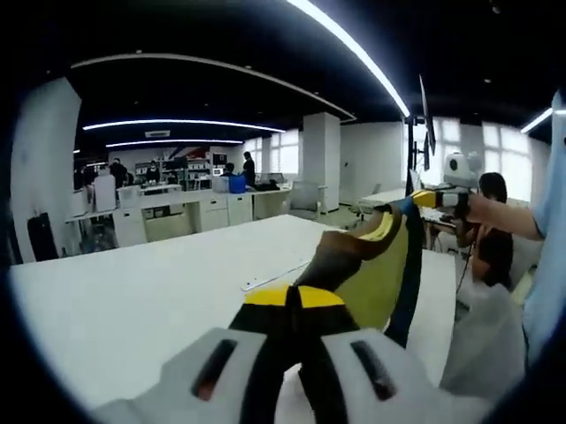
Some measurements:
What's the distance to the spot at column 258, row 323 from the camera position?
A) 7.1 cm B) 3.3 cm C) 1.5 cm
A
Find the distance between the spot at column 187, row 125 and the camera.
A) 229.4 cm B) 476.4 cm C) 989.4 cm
B
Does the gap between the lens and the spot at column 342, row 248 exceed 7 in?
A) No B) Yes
A
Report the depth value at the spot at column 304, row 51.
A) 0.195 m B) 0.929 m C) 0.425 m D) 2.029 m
D
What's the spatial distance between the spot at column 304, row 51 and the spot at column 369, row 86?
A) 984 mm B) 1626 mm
B
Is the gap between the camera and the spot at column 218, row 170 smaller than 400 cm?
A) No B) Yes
A
